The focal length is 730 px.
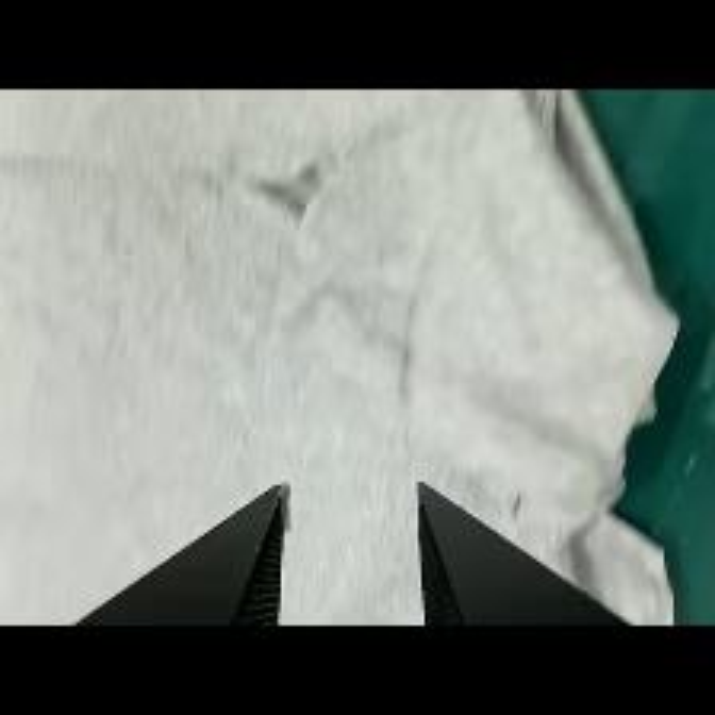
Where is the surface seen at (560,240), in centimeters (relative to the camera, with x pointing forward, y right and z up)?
(30.7, 10.5, 6.5)

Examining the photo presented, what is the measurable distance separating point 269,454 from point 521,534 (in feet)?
0.440

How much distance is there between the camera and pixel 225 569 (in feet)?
0.402

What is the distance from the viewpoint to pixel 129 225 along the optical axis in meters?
0.367

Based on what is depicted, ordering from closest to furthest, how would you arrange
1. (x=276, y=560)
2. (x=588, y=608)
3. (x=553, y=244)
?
1. (x=588, y=608)
2. (x=276, y=560)
3. (x=553, y=244)

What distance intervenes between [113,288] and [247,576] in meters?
0.284

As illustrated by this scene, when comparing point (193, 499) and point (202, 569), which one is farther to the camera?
point (193, 499)

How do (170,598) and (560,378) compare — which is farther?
(560,378)

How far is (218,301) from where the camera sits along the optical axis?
37.2 cm

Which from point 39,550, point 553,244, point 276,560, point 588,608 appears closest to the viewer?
point 588,608

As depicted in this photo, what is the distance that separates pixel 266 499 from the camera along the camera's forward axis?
0.158m

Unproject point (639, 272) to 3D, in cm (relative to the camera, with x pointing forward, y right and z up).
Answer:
(30.0, 13.5, 5.1)

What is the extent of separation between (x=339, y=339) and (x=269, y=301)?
0.135 ft

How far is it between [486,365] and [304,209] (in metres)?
0.112

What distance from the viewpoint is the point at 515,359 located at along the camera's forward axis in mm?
326

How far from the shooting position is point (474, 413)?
0.340 meters

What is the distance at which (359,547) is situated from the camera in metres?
0.382

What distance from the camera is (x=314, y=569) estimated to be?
393mm

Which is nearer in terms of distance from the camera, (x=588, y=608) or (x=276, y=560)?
(x=588, y=608)

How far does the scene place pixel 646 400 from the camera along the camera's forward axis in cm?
31.6

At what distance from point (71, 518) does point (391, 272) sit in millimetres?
250

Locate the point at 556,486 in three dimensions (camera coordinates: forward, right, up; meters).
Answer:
(0.336, 0.113, -0.041)

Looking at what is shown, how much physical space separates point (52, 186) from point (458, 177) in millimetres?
200
